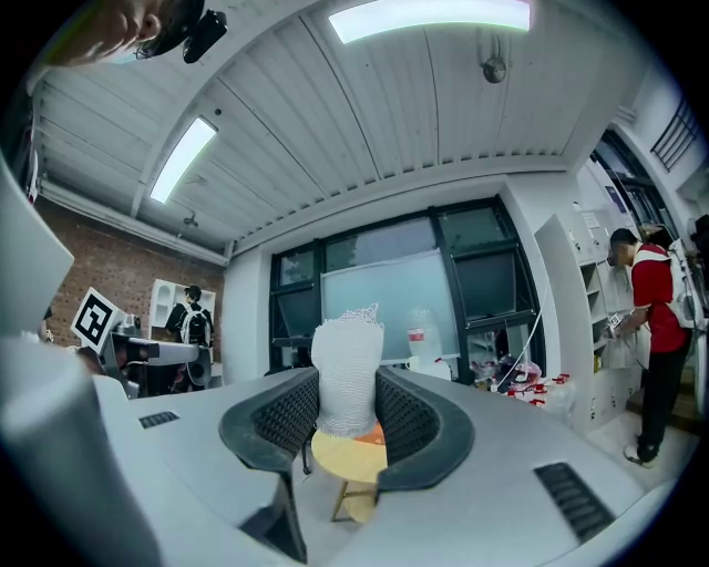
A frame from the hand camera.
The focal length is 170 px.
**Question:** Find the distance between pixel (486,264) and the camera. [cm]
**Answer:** 158.6

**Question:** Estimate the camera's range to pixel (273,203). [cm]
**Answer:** 197.5

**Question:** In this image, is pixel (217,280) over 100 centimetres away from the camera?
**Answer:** yes

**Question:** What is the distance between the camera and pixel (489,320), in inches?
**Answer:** 55.9

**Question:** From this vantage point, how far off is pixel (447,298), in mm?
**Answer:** 1708

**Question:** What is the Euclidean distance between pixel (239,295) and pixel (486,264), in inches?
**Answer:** 139.1

